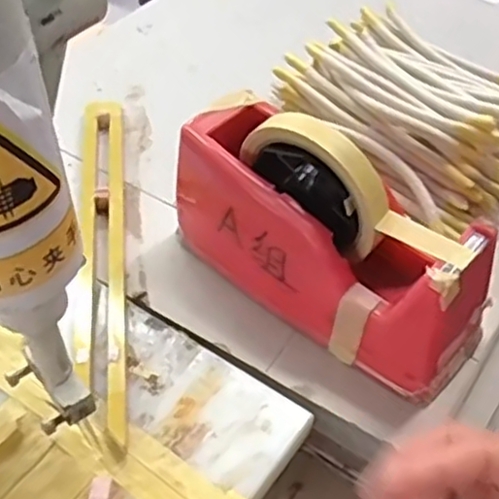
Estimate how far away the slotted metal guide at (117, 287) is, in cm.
47.7
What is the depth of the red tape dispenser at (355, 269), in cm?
41.3
